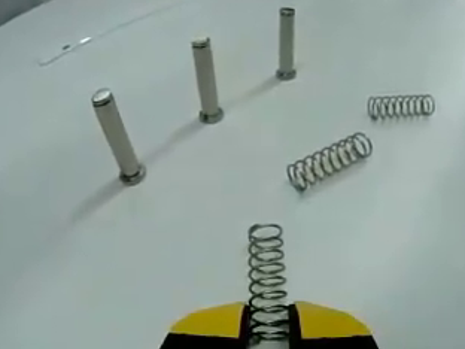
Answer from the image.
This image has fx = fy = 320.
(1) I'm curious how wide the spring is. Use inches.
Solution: 0.6 in
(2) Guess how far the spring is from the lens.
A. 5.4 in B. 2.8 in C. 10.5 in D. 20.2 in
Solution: A.
